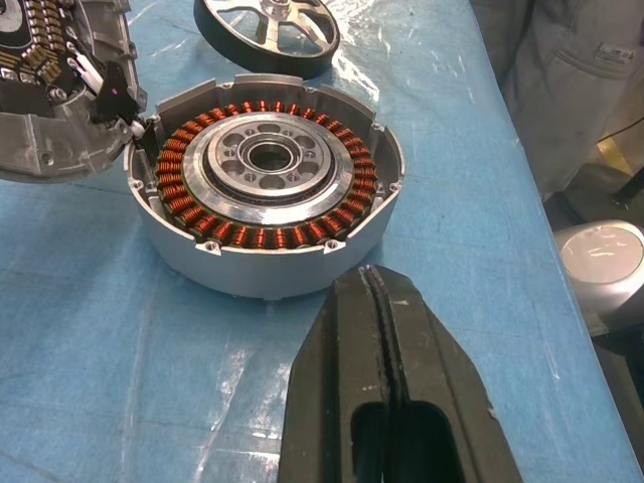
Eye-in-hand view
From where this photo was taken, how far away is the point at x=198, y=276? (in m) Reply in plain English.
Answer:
Measured from the camera, the point at x=198, y=276 is 0.124 m away.
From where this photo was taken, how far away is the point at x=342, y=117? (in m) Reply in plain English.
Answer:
Measured from the camera, the point at x=342, y=117 is 0.167 m away.
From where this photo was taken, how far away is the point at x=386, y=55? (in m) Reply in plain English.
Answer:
Measured from the camera, the point at x=386, y=55 is 0.255 m away.
